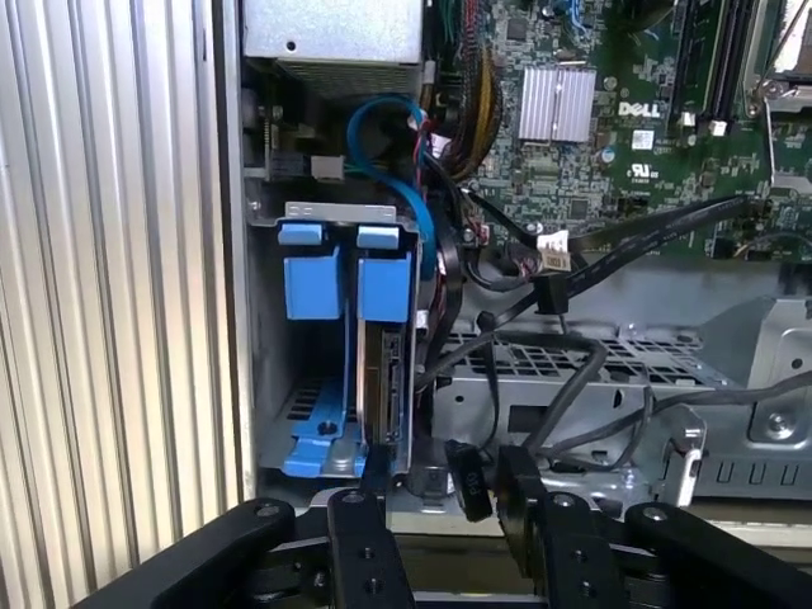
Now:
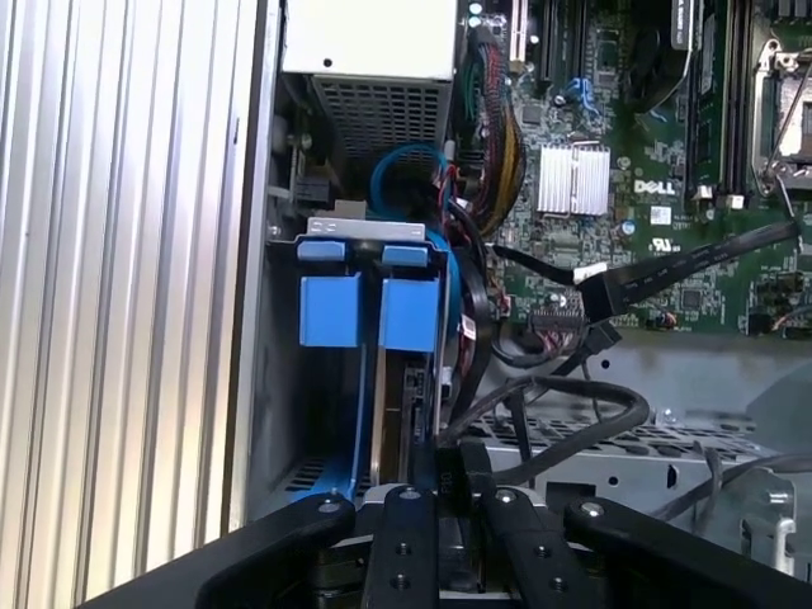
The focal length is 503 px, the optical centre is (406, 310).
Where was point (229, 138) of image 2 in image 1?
[198, 57]
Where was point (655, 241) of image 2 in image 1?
[634, 167]
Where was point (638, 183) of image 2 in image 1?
[623, 105]
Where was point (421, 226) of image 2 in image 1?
[393, 208]
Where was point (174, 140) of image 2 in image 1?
[140, 59]
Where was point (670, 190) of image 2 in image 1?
[655, 113]
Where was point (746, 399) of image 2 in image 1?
[703, 317]
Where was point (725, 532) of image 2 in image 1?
[655, 442]
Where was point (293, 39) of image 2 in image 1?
[253, 19]
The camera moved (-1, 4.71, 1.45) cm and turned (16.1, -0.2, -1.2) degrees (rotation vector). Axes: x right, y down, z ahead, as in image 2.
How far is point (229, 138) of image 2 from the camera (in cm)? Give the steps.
Match in image 1: (198, 57)
Lens distortion: small
With the camera's turn undone = (198, 57) rotated by (-16.1, 0.2, 1.2) degrees = (223, 212)
Disparity in y = 212 - 138 = 74 px
Pixels from centre = 212 - 310 = -98 px
Depth = (focal length × move down - pixels from centre × move ahead) / disparity = (503 × 4.71 - (-98) × 1.45) / 74 = (2369.13 - (-142.1)) / 74 = 2511.23 / 74 = 33.9 cm
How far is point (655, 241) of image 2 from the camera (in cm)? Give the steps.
Match in image 1: (634, 167)
Lens distortion: small
With the camera's turn undone = (634, 167) rotated by (-16.1, 0.2, 1.2) degrees = (629, 316)
Disparity in y = 316 - 241 = 75 px
Pixels from centre = 316 - 310 = 6 px
Depth = (focal length × move down - pixels from centre × move ahead) / disparity = (503 × 4.71 - 6 × 1.45) / 75 = (2369.13 - 8.7) / 75 = 2360.43 / 75 = 31.5 cm
